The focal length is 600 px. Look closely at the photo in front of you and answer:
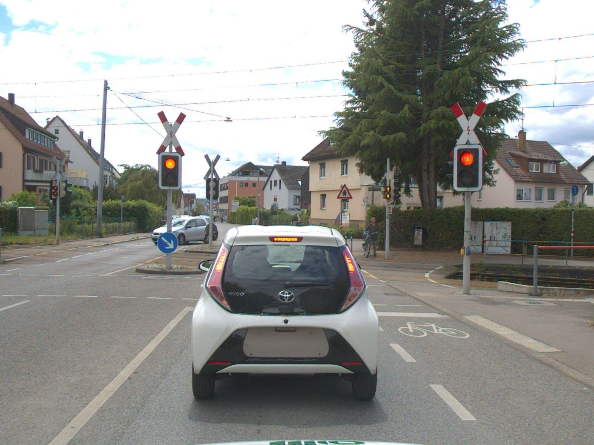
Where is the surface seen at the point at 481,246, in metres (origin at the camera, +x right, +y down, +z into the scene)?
(8.18, 1.02, 26.72)

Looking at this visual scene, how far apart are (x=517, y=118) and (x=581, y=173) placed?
5254cm

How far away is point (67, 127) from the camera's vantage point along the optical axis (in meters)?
79.0

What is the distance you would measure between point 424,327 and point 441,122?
1699cm

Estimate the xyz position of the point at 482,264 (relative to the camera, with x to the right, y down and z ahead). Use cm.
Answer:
(714, 156, 2319)

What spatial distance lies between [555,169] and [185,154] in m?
53.6

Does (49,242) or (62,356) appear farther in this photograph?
(49,242)

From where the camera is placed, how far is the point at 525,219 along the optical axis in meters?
26.3

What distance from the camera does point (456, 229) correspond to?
90.4ft

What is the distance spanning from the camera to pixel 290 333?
4844 mm

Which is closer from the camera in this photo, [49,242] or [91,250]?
[91,250]

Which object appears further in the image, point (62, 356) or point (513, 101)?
point (513, 101)

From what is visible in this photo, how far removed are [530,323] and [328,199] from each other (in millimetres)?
46402

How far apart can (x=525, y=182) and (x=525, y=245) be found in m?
35.0

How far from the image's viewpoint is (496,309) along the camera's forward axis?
10858 mm

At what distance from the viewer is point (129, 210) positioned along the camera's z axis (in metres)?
53.7

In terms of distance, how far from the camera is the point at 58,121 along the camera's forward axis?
7851 cm

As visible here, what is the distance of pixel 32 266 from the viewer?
18.5m

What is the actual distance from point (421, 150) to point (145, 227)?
32945 millimetres

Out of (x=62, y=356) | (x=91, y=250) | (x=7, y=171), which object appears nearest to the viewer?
(x=62, y=356)

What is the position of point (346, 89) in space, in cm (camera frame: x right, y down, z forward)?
(242, -612, 2904)

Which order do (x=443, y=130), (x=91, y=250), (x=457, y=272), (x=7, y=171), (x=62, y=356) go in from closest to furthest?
(x=62, y=356) < (x=457, y=272) < (x=443, y=130) < (x=91, y=250) < (x=7, y=171)

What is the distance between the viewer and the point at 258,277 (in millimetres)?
5137
